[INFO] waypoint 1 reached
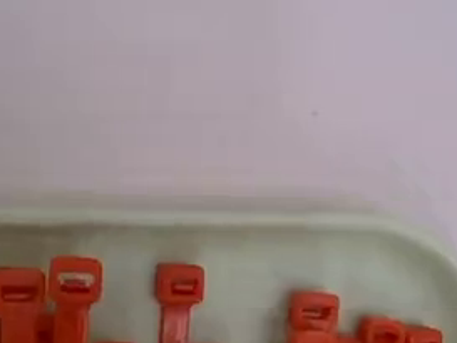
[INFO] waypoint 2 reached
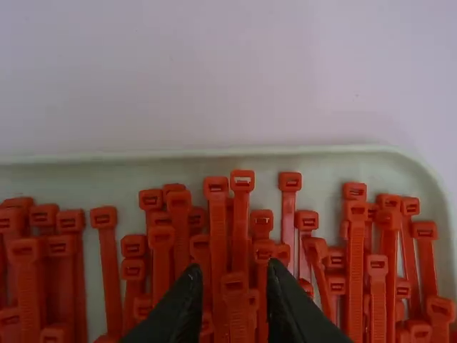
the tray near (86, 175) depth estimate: 113mm
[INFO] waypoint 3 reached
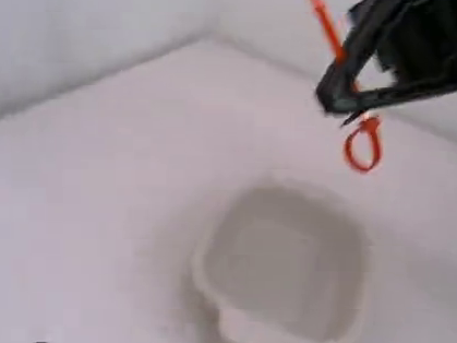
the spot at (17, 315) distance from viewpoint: 294mm
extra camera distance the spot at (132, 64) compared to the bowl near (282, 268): 341mm
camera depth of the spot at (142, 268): 357mm
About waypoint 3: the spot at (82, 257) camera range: 353mm
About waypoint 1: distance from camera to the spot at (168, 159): 141mm
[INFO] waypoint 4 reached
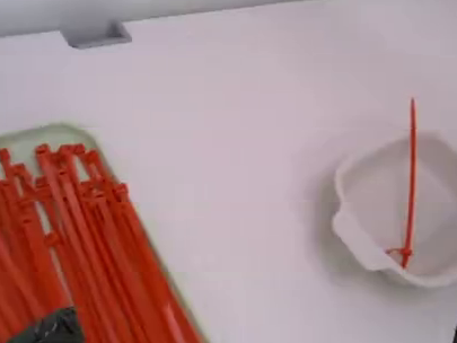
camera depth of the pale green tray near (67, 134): 388mm
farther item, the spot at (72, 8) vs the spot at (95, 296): the spot at (72, 8)
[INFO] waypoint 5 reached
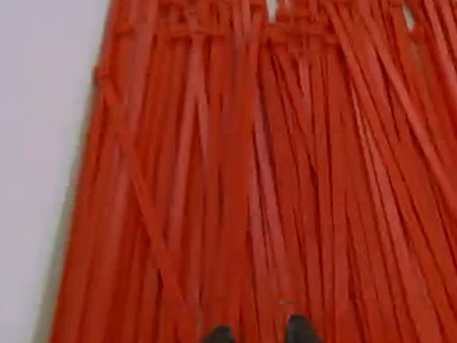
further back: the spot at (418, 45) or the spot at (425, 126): the spot at (418, 45)
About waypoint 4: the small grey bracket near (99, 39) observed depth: 507mm
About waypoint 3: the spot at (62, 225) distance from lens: 378mm
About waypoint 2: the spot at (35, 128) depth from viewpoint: 116mm
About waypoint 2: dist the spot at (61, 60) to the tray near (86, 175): 53mm
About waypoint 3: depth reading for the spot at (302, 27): 893mm
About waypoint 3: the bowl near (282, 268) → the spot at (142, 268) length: 129mm
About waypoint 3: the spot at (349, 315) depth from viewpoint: 337mm
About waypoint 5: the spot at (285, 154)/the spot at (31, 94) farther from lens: the spot at (31, 94)
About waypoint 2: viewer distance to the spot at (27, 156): 108mm
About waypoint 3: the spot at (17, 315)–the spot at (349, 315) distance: 248mm
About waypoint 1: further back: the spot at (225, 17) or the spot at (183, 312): the spot at (225, 17)
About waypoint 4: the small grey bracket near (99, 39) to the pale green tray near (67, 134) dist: 168mm
